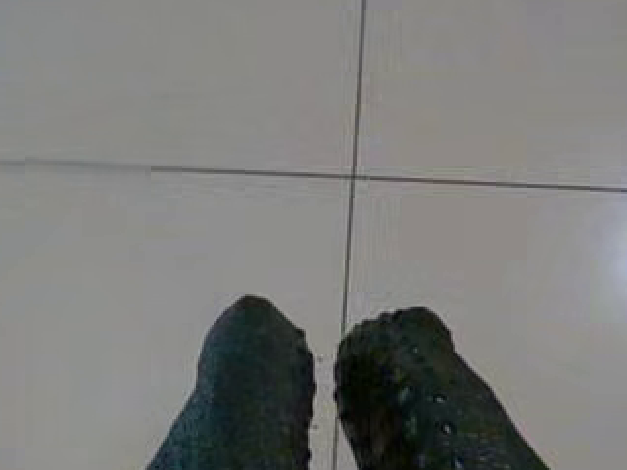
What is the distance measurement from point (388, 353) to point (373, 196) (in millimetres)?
618

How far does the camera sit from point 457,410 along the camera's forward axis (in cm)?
7.5

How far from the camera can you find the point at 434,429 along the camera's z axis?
2.86 inches

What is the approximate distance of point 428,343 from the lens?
89 millimetres

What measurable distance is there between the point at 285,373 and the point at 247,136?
654 millimetres

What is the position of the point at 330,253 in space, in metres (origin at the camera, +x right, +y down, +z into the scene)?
(0.013, 0.016, 0.689)

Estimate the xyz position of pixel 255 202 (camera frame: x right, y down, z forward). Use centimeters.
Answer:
(-5.3, -2.9, 70.5)

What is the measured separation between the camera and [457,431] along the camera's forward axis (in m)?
0.072

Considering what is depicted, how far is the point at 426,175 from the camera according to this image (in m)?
0.707

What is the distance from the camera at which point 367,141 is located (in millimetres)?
718

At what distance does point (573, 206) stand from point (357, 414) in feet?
2.120

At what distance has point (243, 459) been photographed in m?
0.067

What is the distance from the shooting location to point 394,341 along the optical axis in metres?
0.090

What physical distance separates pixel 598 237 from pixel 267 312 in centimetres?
64.4

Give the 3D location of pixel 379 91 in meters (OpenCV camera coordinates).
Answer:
(0.058, -0.131, 0.731)

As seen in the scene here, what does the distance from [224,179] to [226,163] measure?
0.050ft

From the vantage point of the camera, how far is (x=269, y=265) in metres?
0.687
